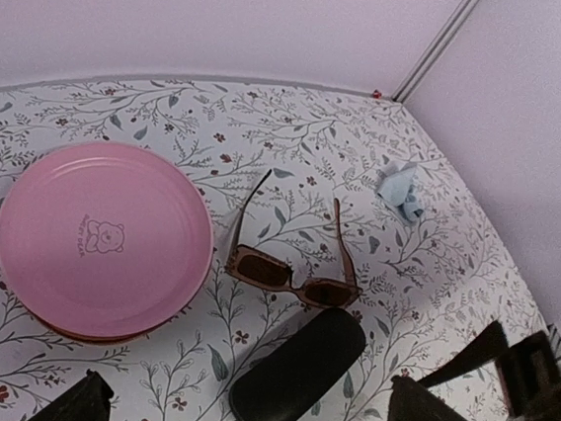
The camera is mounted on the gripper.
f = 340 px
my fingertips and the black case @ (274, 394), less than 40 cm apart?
yes
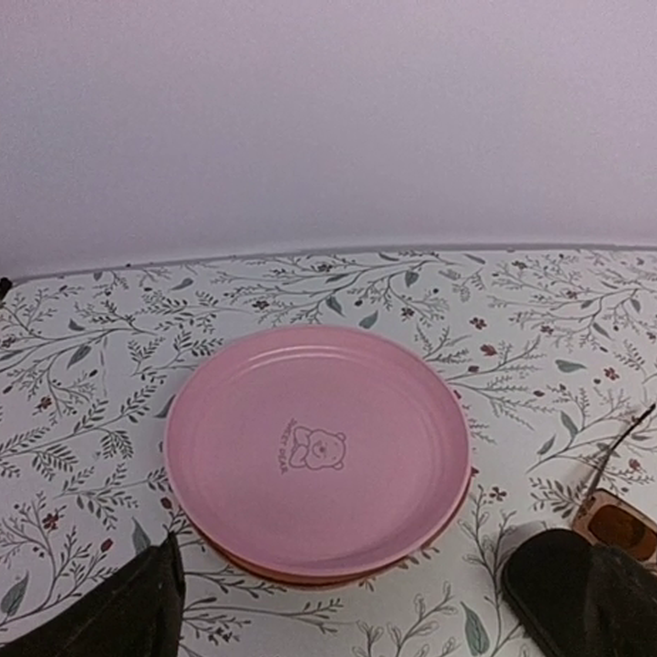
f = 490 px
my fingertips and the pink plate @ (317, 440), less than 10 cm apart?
no
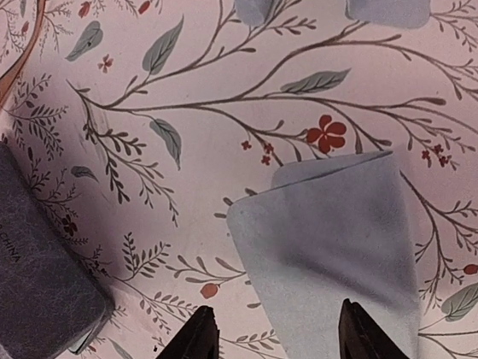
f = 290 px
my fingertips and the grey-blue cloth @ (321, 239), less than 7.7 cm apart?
yes
